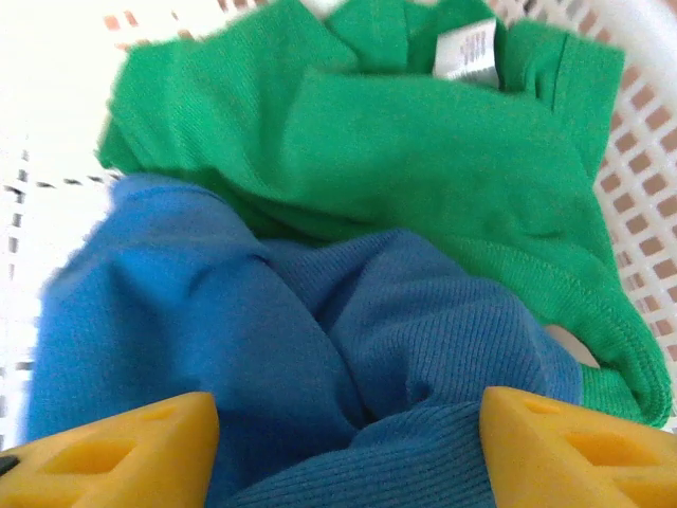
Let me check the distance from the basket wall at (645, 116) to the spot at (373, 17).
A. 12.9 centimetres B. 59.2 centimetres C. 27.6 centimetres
A
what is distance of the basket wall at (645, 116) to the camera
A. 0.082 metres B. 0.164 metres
B
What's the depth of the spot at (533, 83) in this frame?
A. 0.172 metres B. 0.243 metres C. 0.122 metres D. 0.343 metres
A
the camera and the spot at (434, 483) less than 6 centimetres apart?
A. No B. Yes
A
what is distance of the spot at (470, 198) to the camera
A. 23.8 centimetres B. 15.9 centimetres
B
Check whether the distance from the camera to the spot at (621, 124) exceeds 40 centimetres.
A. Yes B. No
B
